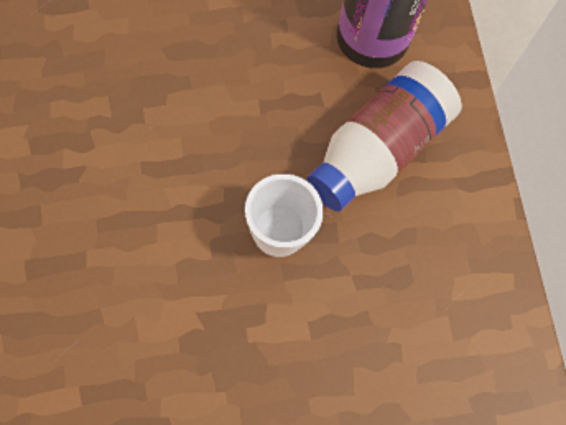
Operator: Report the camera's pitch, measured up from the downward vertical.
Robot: 20 deg
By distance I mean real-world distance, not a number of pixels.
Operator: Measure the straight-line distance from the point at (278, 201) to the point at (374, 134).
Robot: 3 inches
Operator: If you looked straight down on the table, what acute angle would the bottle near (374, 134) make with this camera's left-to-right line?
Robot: 46 deg
